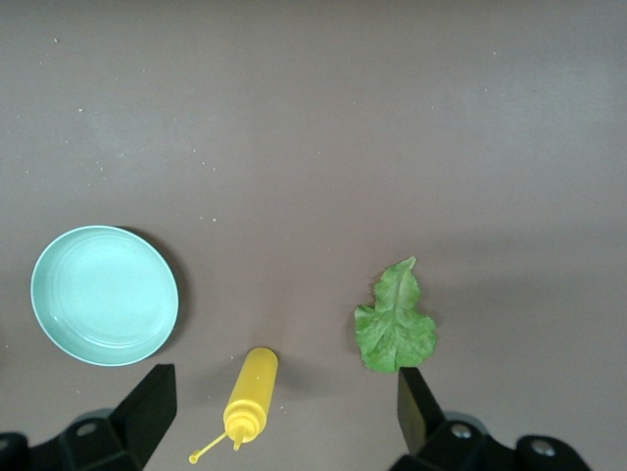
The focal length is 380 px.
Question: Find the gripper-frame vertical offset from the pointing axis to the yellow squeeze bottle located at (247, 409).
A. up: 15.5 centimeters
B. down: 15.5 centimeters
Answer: B

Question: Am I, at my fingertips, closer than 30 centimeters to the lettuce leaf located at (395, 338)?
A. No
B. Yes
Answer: A

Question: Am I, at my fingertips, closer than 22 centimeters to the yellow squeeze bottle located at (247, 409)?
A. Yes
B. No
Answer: B

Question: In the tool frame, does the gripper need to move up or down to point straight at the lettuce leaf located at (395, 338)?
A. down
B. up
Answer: A

